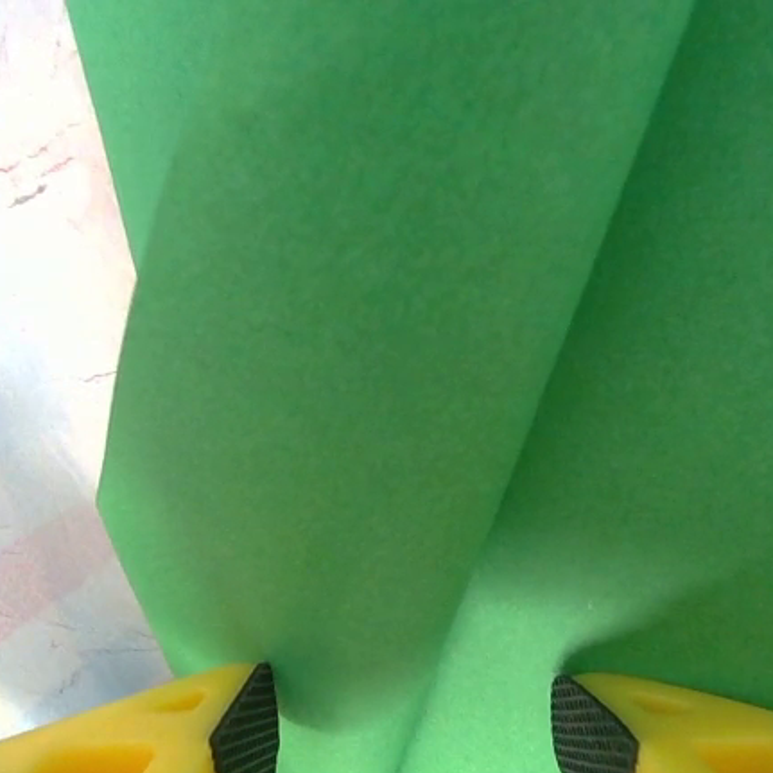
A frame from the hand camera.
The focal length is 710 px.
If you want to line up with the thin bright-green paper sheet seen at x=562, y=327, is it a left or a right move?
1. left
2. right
2
